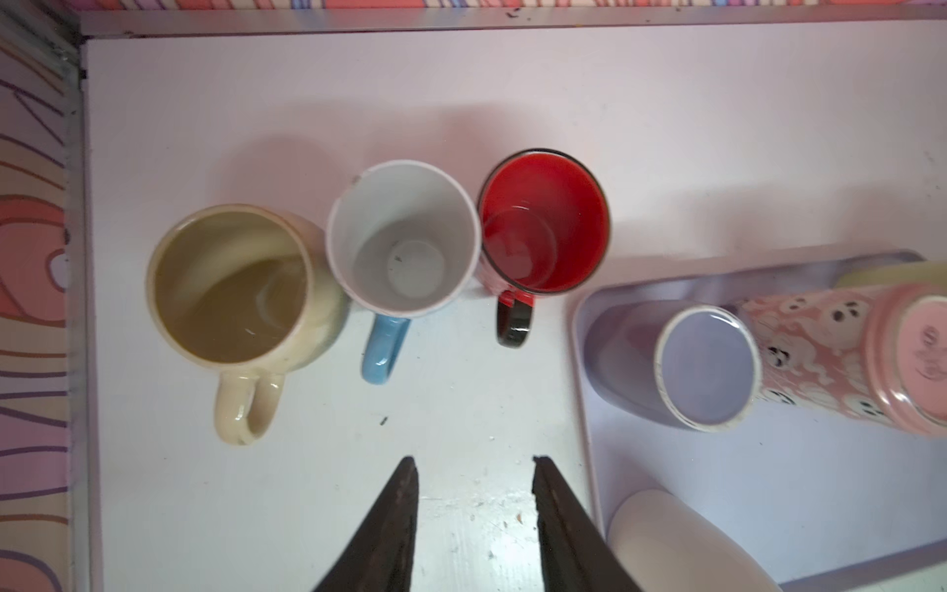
Compared with the red mug at pixel [544, 208], the pink mug at pixel [853, 346] sits to the right in the photo.
the on-screen vertical direction for getting the pink mug at pixel [853, 346] to the red mug at pixel [544, 208] is up
